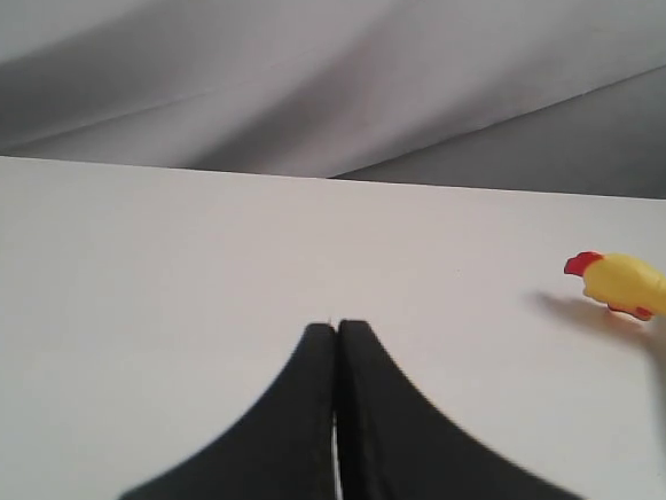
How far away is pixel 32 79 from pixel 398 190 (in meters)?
0.46

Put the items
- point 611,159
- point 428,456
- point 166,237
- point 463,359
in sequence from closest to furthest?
1. point 428,456
2. point 463,359
3. point 166,237
4. point 611,159

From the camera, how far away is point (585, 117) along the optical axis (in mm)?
810

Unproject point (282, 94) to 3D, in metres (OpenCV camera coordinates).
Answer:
(-0.067, -0.205, 0.740)

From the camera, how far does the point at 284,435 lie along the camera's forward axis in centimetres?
7.6

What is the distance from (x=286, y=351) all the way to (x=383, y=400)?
1.010ft

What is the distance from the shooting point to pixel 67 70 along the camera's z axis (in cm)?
68.3

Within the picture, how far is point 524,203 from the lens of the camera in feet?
2.00

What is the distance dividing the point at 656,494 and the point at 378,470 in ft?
1.03

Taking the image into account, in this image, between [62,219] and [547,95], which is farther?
[547,95]

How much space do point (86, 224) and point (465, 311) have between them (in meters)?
0.34

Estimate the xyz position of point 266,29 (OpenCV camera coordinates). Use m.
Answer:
(-0.082, -0.272, 0.691)

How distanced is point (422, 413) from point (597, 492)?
0.925 ft

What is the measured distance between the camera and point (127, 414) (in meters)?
0.33

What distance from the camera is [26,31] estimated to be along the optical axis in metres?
0.66

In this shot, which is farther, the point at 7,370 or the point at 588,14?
the point at 588,14

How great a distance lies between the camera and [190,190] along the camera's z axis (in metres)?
0.58

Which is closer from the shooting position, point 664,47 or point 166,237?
point 166,237

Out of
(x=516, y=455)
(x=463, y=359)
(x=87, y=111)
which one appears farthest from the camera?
(x=87, y=111)

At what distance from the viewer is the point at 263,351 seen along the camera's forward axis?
0.39m

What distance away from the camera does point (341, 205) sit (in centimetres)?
57.8

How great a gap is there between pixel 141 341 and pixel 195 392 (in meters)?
0.06

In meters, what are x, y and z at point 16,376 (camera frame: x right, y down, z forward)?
(-0.194, 0.077, 0.351)
